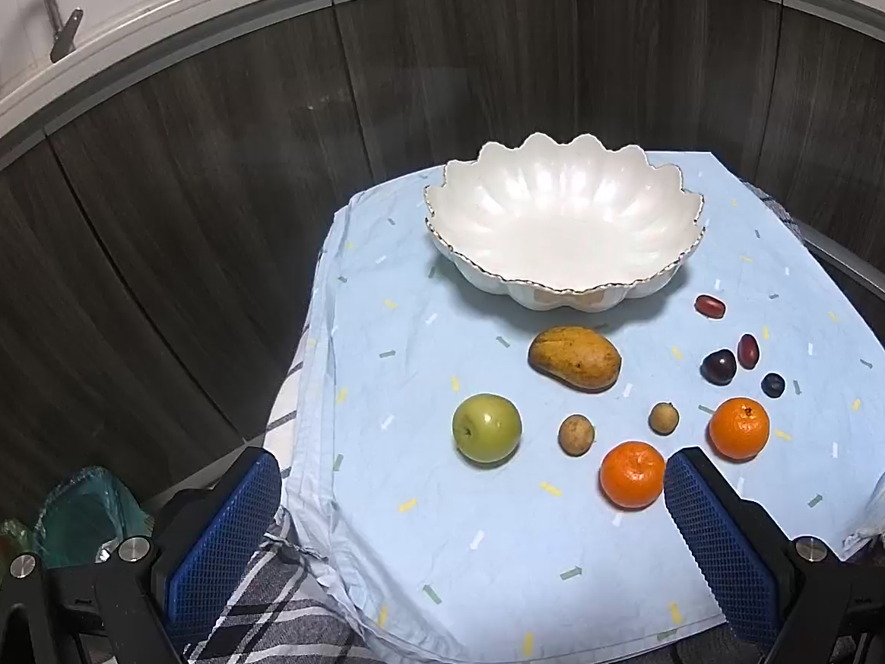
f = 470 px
In the image, does the white bowl located at (547, 224) appear up or down from the green apple?
a) down
b) up
b) up
Benchmarked against the green apple, is the white bowl located at (547, 224) farther or closer from the viewer's standpoint?
a) farther
b) closer
a) farther
Does the green apple measure wider than 1 inch?
a) No
b) Yes
b) Yes
